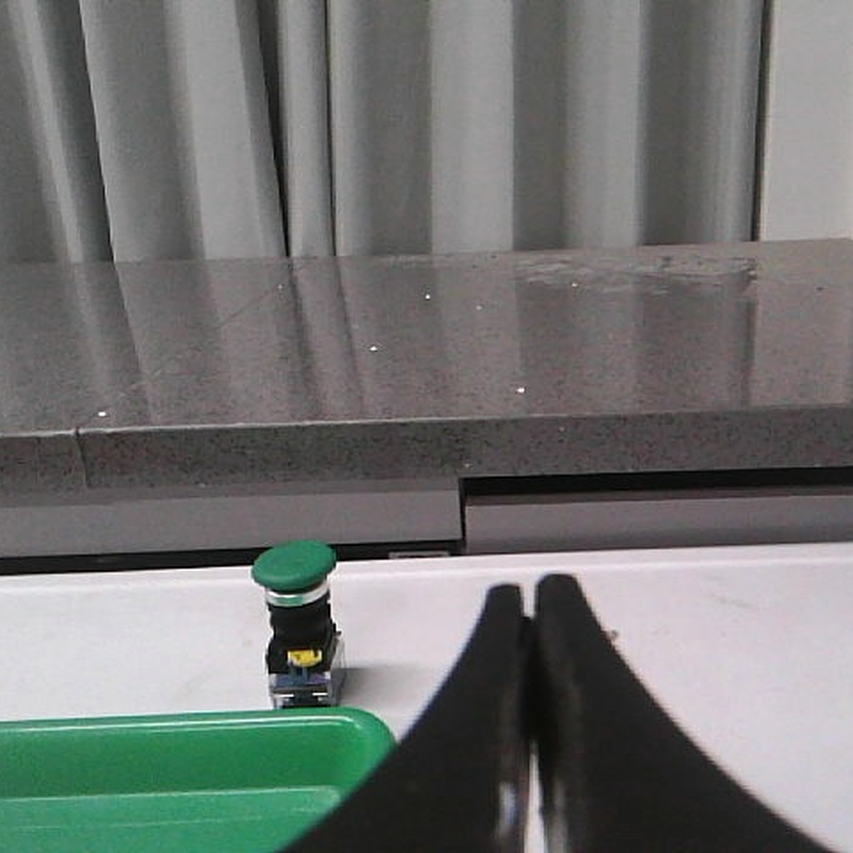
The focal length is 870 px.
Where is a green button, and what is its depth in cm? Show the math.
Pixel: (294, 567)
Edges: (253, 566), (334, 566)
Size in the image = 334 - 253 = 81 px
Physical size ≈ 3.8 cm
Distance from the camera = focal length × physical size / size in the image = 870 × 3.8 / 81 = 40.8 cm
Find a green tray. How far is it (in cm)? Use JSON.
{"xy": [183, 782], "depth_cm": 38.0}
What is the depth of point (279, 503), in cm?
55.6
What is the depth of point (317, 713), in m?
0.39
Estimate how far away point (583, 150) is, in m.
1.12
